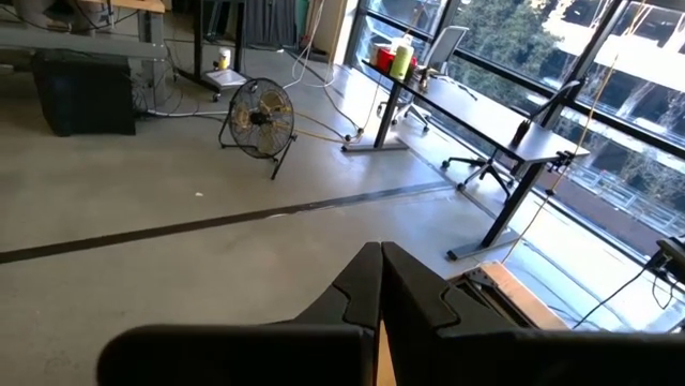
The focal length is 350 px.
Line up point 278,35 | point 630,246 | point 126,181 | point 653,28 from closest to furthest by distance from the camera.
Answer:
point 126,181
point 653,28
point 630,246
point 278,35

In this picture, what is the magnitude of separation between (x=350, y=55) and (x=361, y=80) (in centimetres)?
59.2

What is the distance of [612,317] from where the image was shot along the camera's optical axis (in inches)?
86.17

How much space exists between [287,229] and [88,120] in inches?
62.34

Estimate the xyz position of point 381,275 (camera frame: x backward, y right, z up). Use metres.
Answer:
(-0.081, 0.008, -0.018)

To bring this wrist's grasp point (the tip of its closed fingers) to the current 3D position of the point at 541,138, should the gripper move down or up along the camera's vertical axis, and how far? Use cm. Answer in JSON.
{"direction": "up", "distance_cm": 40.0}

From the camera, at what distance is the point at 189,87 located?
11.124ft

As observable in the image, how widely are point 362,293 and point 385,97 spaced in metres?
4.557

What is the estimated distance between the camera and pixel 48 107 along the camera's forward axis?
2.180m

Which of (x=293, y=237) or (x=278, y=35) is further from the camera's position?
(x=278, y=35)

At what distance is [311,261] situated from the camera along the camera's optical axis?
1.960 meters

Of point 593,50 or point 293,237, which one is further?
point 593,50

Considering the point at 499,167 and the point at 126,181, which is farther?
the point at 499,167

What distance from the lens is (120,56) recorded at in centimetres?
238.2

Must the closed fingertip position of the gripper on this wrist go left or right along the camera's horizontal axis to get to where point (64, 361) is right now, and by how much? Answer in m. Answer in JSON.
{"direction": "left", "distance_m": 1.007}

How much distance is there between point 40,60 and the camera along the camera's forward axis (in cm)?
203.9

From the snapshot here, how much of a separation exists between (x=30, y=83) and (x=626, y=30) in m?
4.817

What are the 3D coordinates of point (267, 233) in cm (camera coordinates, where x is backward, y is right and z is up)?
(-204.3, -46.4, -21.6)

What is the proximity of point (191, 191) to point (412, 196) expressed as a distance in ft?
5.445

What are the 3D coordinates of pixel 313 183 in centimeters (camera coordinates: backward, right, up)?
(-261.6, -24.6, 9.4)

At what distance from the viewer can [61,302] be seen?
4.538 feet

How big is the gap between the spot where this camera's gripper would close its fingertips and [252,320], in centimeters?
159.9

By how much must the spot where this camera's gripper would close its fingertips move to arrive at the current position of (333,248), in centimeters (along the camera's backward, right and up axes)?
(-198.6, -8.5, -29.3)

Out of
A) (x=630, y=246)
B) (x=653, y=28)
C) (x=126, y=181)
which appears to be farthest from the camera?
(x=630, y=246)

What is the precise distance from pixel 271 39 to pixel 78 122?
3297 millimetres

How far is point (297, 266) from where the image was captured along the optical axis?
1890mm

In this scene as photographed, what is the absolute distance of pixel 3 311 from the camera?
1.301 metres
